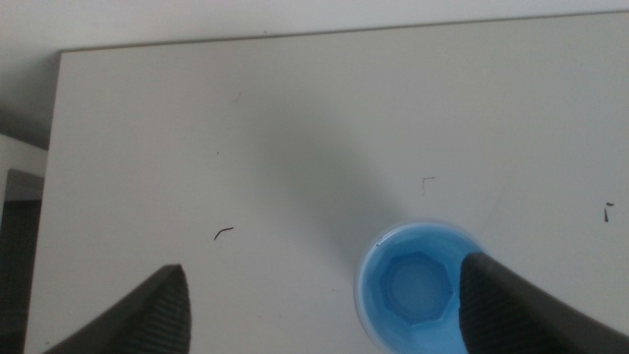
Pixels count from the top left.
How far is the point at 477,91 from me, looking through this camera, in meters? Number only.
0.324
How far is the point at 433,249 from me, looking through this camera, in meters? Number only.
0.298
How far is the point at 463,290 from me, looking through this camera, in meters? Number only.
0.117
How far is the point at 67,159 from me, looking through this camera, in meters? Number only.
0.349
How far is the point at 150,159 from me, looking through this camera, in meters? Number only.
0.341
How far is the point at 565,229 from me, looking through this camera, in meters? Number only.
0.293
